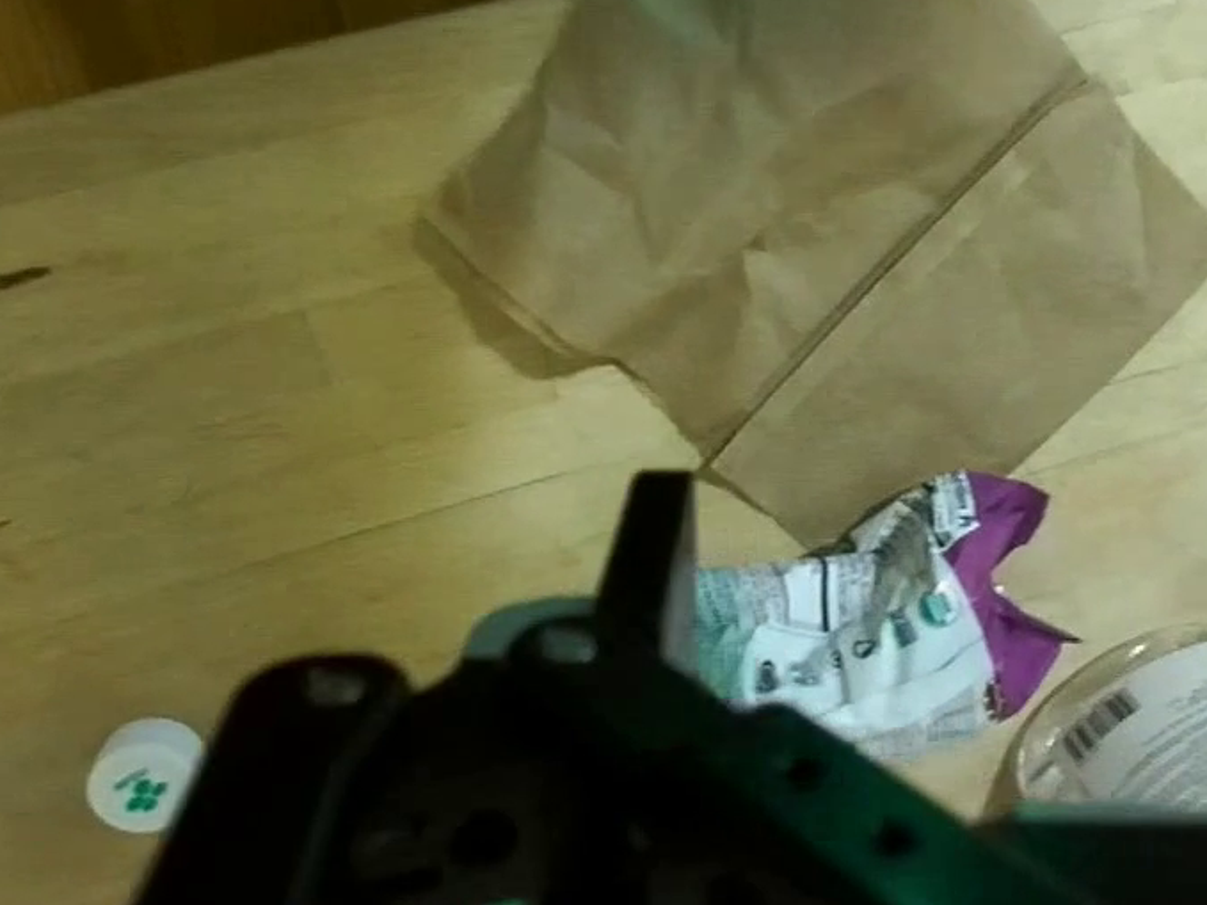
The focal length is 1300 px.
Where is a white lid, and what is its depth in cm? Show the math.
Position in the image: (148, 760)
Edges: (118, 829), (164, 719)
Size in the image = √((164 - 118)² + (829 - 719)²) = 119 px
Actual size ≈ 3.3 cm
Distance = focal length · actual size / size in the image = 1300 · 3.3 / 119 = 36.1 cm
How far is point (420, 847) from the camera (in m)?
0.111
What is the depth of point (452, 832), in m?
0.113
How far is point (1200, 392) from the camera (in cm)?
44.2
